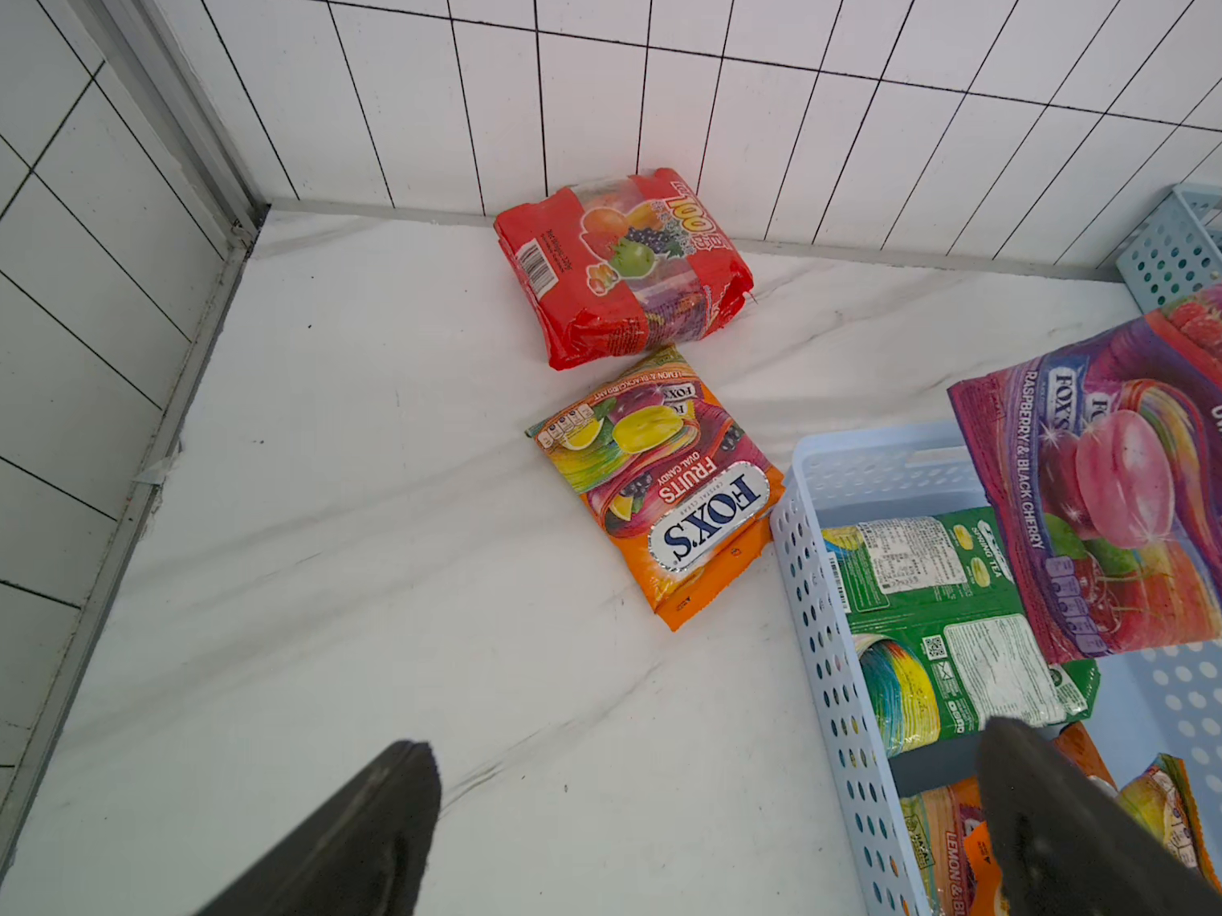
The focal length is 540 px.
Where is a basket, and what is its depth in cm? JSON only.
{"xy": [1198, 702], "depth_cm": 33.0}
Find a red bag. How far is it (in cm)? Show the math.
Pixel: (630, 270)
Endpoints: (531, 302), (720, 229)
Apparent size = √((720 − 531)² + (302 − 229)²) = 203 px
Physical size ≈ 15.4 cm
Depth = focal length × physical size ÷ apparent size = 540 × 15.4 ÷ 203 = 41.0 cm
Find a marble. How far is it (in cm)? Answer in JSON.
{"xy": [379, 584], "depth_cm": 32.5}
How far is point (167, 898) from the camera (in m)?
0.252
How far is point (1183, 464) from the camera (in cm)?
19.7
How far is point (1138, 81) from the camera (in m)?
0.433
